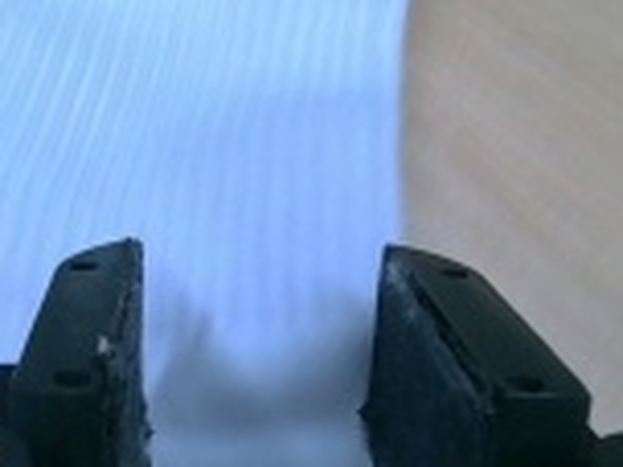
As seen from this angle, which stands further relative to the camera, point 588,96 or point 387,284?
point 588,96

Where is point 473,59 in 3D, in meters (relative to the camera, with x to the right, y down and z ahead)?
(0.028, -0.031, 0.165)

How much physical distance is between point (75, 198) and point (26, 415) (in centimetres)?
7.6

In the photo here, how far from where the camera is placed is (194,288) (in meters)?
0.13

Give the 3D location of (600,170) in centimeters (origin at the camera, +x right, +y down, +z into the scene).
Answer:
(4.7, -1.0, 15.5)

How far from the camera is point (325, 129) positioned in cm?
14.8

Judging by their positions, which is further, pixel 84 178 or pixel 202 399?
pixel 84 178

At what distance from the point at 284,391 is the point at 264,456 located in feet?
0.04

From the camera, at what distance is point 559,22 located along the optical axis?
0.17m

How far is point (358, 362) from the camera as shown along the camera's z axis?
112 millimetres

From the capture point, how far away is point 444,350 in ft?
0.27

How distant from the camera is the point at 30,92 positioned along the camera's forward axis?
0.496 feet

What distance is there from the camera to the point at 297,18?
16.1 cm

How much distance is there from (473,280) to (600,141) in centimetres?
7.3

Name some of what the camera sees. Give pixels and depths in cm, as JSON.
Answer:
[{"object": "white ribbed cotton sock", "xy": [182, 190], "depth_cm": 14.2}]

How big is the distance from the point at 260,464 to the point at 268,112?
61 millimetres

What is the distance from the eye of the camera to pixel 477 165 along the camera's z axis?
0.15 meters

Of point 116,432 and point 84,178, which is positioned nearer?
point 116,432
